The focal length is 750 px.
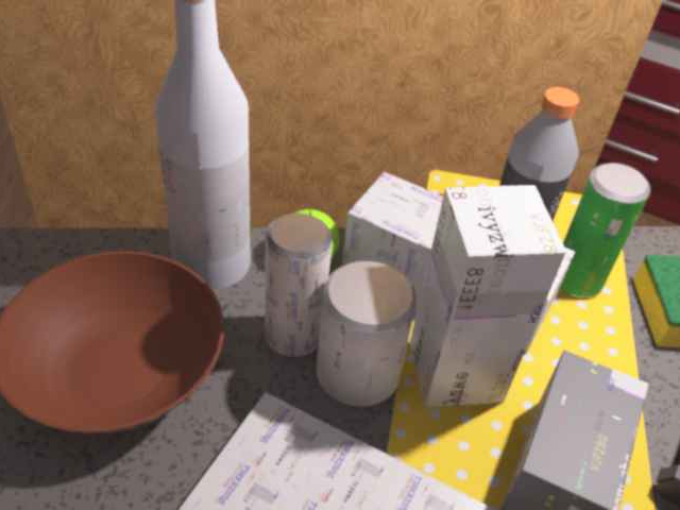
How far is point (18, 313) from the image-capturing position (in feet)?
2.062

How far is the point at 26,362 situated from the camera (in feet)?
2.030

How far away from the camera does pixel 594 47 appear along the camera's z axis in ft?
3.330

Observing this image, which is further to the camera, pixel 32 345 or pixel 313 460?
pixel 32 345

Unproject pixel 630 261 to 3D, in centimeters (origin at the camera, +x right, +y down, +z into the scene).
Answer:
(30.7, 0.7, 79.3)

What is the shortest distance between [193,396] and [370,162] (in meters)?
0.580

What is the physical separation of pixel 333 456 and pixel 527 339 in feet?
0.587

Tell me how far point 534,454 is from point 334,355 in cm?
16.9

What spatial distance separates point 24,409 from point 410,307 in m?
0.301

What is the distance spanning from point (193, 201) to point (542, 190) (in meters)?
0.325

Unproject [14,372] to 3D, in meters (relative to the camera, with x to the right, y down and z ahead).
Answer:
(-0.263, 0.095, 0.601)

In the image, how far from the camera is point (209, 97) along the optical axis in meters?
0.581

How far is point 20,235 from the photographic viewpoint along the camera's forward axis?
2.470 ft

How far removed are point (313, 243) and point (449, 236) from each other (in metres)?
0.107

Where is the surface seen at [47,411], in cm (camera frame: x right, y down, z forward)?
(-23.1, 12.4, 58.8)

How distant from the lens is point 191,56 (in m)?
0.566

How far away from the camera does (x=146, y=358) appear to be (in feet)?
2.147

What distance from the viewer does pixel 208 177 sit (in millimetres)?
623

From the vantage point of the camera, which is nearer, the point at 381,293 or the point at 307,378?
the point at 381,293

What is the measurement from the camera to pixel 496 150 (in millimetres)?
1129
